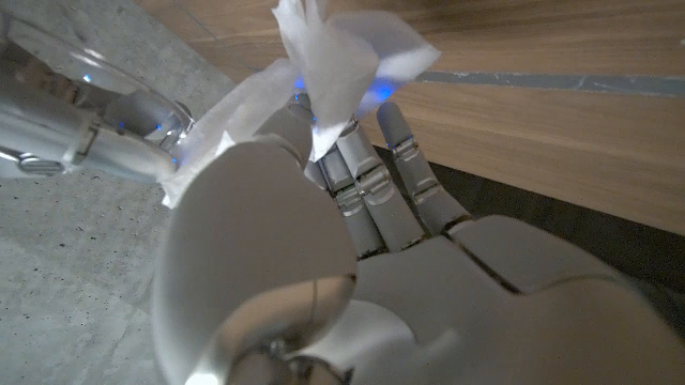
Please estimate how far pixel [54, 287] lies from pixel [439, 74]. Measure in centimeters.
97.9 centimetres
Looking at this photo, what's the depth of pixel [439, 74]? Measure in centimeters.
26.2 centimetres
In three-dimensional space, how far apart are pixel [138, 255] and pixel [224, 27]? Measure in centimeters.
66.7 centimetres
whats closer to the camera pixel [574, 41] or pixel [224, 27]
pixel [574, 41]
